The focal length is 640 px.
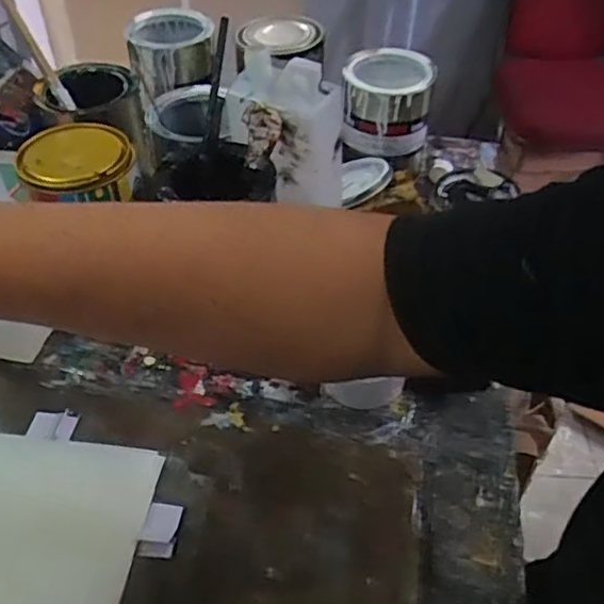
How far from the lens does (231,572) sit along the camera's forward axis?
0.51 meters

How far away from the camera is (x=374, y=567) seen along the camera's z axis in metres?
0.50

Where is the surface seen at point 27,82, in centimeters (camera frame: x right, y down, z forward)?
(-29.8, -23.8, 68.6)

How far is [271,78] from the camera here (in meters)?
0.58

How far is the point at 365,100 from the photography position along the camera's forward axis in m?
0.74

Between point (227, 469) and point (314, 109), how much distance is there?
324 mm

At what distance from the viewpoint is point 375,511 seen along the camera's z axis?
0.52m

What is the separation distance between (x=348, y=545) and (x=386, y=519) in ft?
0.12

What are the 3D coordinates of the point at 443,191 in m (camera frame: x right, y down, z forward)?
(0.171, -0.134, 0.772)

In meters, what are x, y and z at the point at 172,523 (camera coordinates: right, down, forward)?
(-0.104, 0.176, 0.512)

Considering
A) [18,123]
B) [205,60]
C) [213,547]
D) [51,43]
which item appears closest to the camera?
[213,547]

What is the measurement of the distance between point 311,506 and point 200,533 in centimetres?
9.1

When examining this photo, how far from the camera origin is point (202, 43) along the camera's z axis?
30.27 inches

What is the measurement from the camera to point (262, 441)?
57.0 centimetres

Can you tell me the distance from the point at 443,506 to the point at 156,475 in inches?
9.45

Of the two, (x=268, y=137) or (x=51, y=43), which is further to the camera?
(x=51, y=43)

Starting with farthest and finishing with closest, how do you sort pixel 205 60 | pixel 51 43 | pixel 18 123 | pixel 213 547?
pixel 51 43, pixel 205 60, pixel 18 123, pixel 213 547

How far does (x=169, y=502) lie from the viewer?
52.7 cm

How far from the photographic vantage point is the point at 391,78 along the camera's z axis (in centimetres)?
80.3

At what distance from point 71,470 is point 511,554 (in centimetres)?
36.3

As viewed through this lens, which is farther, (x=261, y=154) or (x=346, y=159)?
(x=346, y=159)

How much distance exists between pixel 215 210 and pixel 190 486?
310mm

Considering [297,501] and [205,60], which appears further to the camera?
[205,60]
